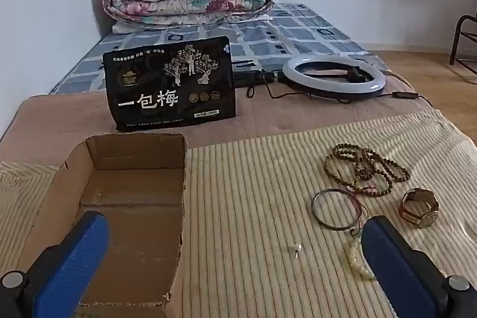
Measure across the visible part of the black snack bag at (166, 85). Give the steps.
Real size ≈ 23.5 cm
Endpoints: (107, 93), (233, 77)
Size in pixels = √((233 − 107)² + (93 − 77)²) = 127 px
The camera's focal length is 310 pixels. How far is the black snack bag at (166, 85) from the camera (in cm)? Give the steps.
Distance from the camera = focal length × real size ÷ size in pixels = 310 × 23.5 ÷ 127 = 57.4 cm
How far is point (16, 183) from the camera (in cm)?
42.1
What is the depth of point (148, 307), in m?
0.22
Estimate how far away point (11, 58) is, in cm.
59.2
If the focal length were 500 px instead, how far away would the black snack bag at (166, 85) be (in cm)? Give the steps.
Distance from the camera = focal length × real size ÷ size in pixels = 500 × 23.5 ÷ 127 = 92.5 cm
